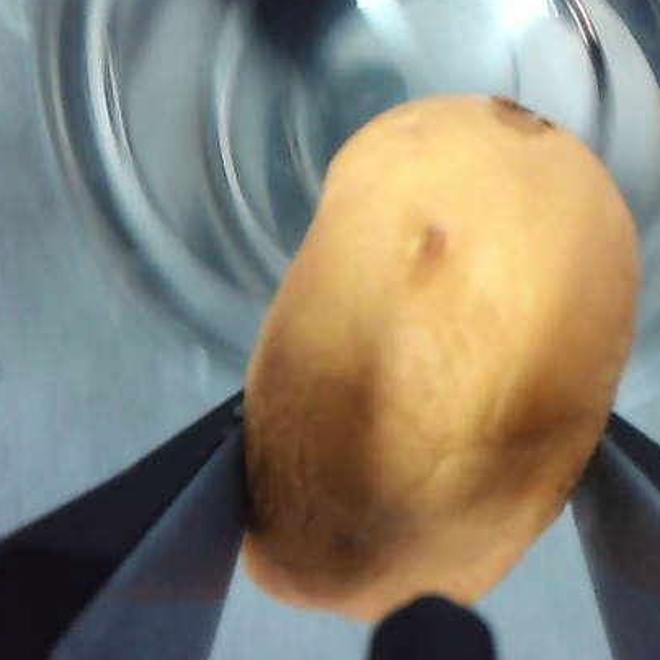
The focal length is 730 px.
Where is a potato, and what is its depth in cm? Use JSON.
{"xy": [440, 356], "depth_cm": 8.3}
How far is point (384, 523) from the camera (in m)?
0.092
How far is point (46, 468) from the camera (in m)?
0.361
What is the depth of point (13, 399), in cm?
36.7
